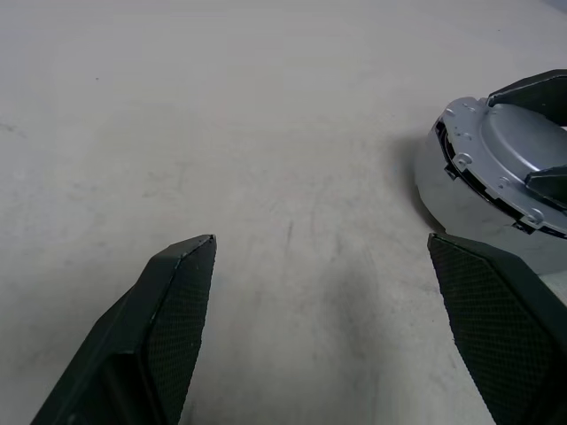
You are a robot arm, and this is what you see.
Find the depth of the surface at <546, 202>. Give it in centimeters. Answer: 13.3 centimeters
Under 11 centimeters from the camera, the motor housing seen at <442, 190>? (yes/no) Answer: no
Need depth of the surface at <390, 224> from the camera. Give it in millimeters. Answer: 167 millimeters
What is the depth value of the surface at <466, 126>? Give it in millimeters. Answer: 156 millimeters
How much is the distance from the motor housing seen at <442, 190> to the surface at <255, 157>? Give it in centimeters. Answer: 9.0 centimeters
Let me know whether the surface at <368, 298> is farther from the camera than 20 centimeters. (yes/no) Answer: no
